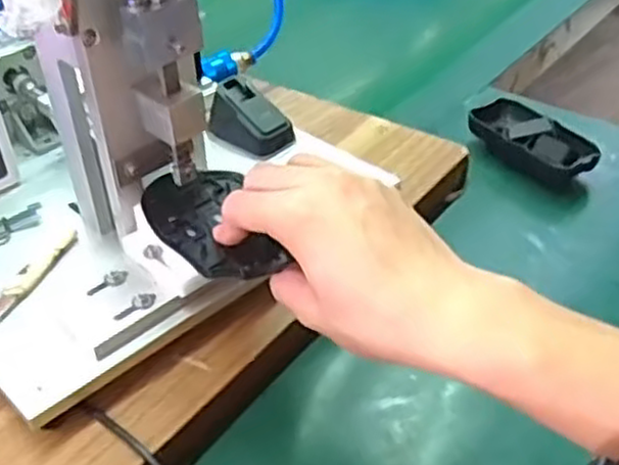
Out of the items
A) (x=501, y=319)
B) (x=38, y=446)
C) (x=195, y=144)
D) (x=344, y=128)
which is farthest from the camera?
(x=344, y=128)

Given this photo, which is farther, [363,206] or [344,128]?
[344,128]

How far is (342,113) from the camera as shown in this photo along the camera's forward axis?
67.6cm

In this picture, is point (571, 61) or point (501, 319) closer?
point (501, 319)

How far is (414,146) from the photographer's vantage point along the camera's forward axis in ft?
2.081

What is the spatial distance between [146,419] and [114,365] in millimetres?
36

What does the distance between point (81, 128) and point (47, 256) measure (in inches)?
3.49

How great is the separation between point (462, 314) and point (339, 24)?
1.091m

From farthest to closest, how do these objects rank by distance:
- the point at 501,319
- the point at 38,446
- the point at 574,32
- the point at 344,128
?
the point at 574,32, the point at 344,128, the point at 38,446, the point at 501,319

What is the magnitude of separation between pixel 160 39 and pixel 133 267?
145mm

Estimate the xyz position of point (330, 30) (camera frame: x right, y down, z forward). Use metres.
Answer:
(0.036, -0.355, 1.353)

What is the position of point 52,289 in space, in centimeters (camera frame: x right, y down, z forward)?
(-16.1, 3.6, 46.5)

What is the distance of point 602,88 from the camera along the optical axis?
1.341m

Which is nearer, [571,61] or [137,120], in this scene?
[137,120]

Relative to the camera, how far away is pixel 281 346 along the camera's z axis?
1.494ft

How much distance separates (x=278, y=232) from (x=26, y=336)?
0.584 ft

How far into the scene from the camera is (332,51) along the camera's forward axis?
131.7 centimetres

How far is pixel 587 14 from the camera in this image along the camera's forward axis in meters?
0.962

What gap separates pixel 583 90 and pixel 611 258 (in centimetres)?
85.5

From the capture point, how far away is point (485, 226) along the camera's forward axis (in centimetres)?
59.8

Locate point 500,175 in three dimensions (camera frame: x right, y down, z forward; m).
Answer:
(0.159, -0.048, 0.649)

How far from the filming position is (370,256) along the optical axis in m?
0.352

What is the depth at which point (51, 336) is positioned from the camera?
436 mm
